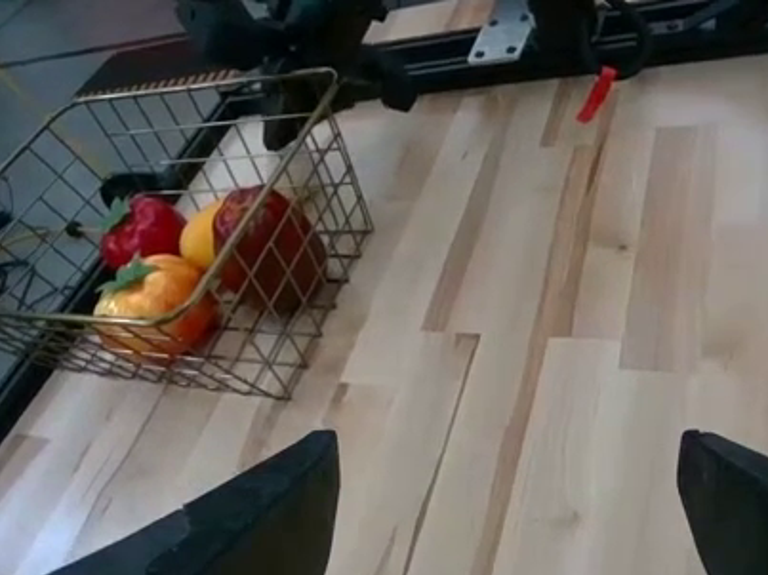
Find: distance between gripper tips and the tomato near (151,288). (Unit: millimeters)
384

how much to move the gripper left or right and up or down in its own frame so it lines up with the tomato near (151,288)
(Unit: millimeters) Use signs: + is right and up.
(-219, -49)

